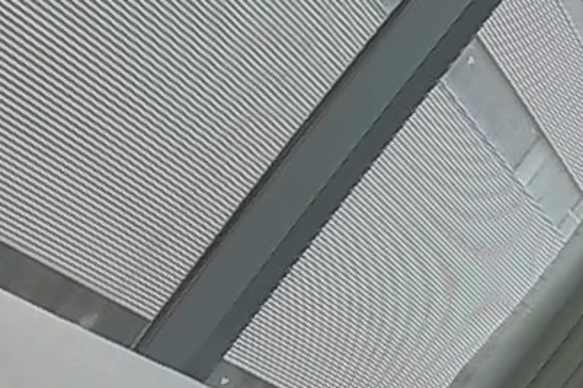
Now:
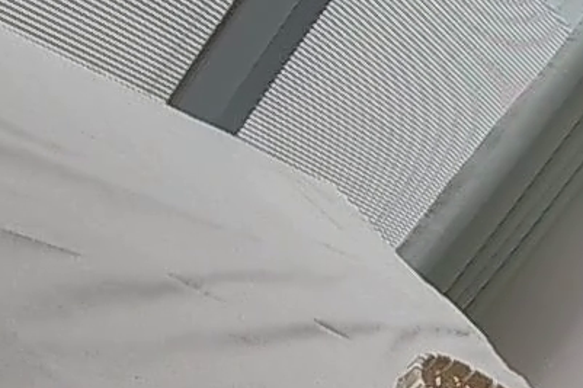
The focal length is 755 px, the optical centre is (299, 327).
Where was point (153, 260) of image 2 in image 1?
out of view
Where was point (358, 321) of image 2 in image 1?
out of view
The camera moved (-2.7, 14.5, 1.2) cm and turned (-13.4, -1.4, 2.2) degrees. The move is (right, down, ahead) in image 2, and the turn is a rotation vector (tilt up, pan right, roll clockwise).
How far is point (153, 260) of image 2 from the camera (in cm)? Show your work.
Match in image 1: out of view, so can't triangulate
Estimated depth ~ 66.4 cm
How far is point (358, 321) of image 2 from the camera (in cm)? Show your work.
Match in image 1: out of view, so can't triangulate
Estimated depth ~ 91.5 cm
